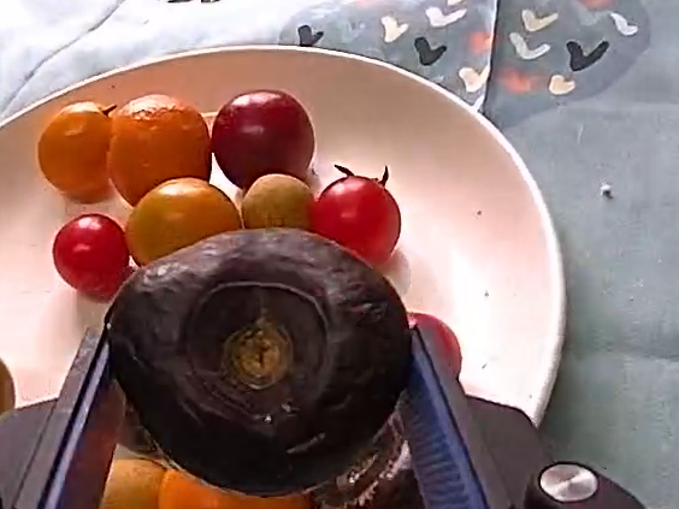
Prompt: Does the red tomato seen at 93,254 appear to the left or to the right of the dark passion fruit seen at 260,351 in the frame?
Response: left

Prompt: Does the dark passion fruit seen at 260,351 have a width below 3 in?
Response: yes

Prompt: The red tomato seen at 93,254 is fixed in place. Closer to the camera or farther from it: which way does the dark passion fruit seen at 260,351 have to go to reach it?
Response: farther

